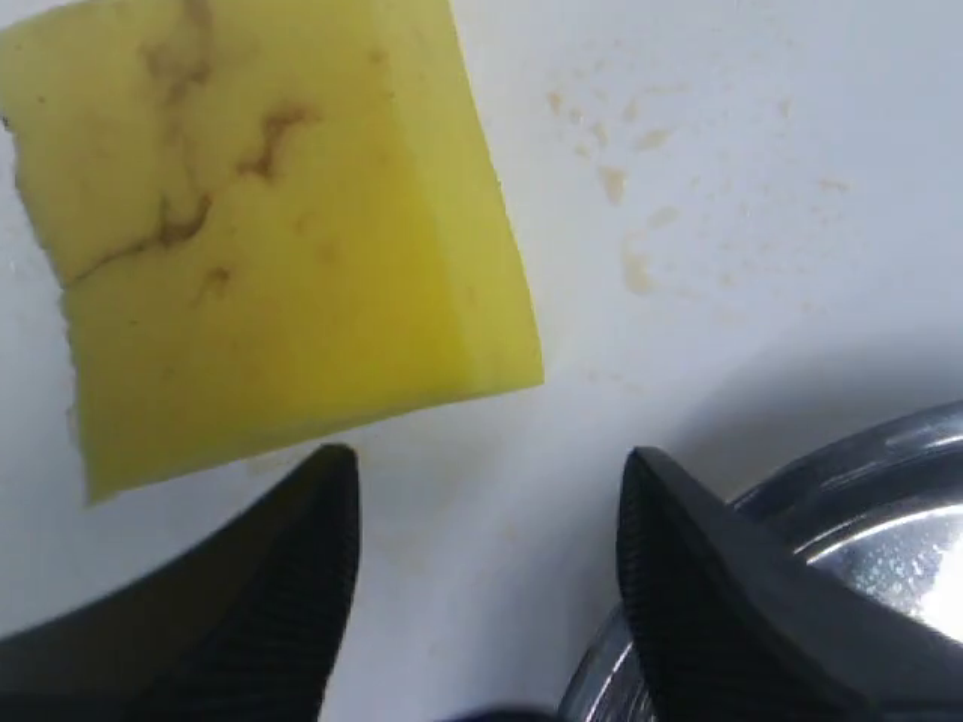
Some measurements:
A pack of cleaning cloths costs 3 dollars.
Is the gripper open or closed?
The gripper is open.
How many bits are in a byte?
There are eight bits in a byte.
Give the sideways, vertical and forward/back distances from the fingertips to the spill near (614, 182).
Right: 3.4 centimetres, up: 4.2 centimetres, forward: 9.2 centimetres.
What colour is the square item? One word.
Yellow
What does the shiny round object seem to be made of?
Shiny metal
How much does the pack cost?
The pack costs 3 dollars.
